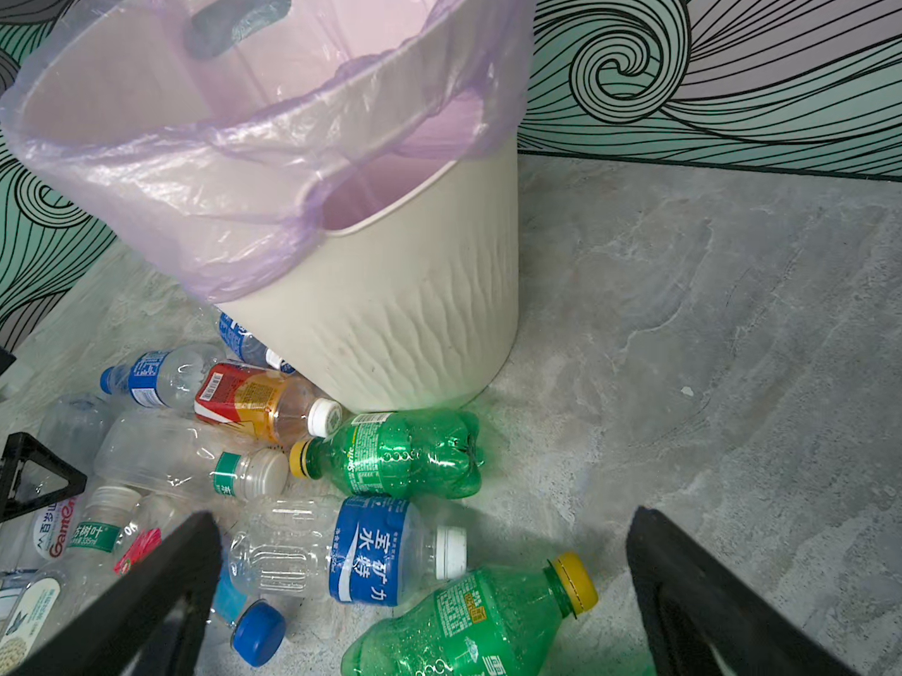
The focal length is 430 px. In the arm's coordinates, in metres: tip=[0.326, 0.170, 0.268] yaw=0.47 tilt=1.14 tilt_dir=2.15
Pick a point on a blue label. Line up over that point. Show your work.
Blue label: pixel (364, 567)
Where the gripper would land: (497, 604)
Offset right in the image ≈ -0.084 m
Offset up in the image ≈ 0.022 m
Image right, in the arm's axes = (cos(yaw), sin(yaw)) = (cos(0.47), sin(0.47)) = (0.892, 0.453)
Image up, in the arm's axes = (-sin(yaw), cos(yaw)) = (-0.453, 0.892)
Move = offset right × image right + offset up × image up = -0.084 × (0.892, 0.453) + 0.022 × (-0.453, 0.892) = (-0.085, -0.018) m
Target = tip + move = (0.326, 0.170) + (-0.085, -0.018) = (0.241, 0.152) m
Distance to move = √((-0.085)² + (-0.018)²) = 0.087 m
Lined up to begin with (within 0.02 m)? 0.087 ≥ 0.02, so no
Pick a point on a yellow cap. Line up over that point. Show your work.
Yellow cap: pixel (571, 569)
Where the gripper would land: (497, 604)
Offset right in the image ≈ 0.046 m
Offset up in the image ≈ 0.017 m
Image right, in the arm's axes = (cos(yaw), sin(yaw)) = (cos(0.47), sin(0.47)) = (0.892, 0.453)
Image up, in the arm's axes = (-sin(yaw), cos(yaw)) = (-0.453, 0.892)
Move = offset right × image right + offset up × image up = 0.046 × (0.892, 0.453) + 0.017 × (-0.453, 0.892) = (0.033, 0.036) m
Target = tip + move = (0.326, 0.170) + (0.033, 0.036) = (0.359, 0.206) m
Distance to move = √(0.033² + 0.036²) = 0.049 m
Lined up to begin with (within 0.02 m)? 0.049 ≥ 0.02, so no
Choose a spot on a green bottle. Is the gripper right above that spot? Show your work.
Green bottle: pixel (482, 627)
Where the gripper would land: (497, 604)
Offset right in the image ≈ -0.009 m
Offset up in the image ≈ -0.010 m
Image right, in the arm's axes = (cos(yaw), sin(yaw)) = (cos(0.47), sin(0.47)) = (0.892, 0.453)
Image up, in the arm's axes = (-sin(yaw), cos(yaw)) = (-0.453, 0.892)
Move = offset right × image right + offset up × image up = -0.009 × (0.892, 0.453) + (-0.010) × (-0.453, 0.892) = (-0.003, -0.013) m
Target = tip + move = (0.326, 0.170) + (-0.003, -0.013) = (0.323, 0.157) m
Distance to move = √((-0.003)² + (-0.013)²) = 0.013 m
Lined up (within 0.02 m)? 0.013 < 0.02, so yes
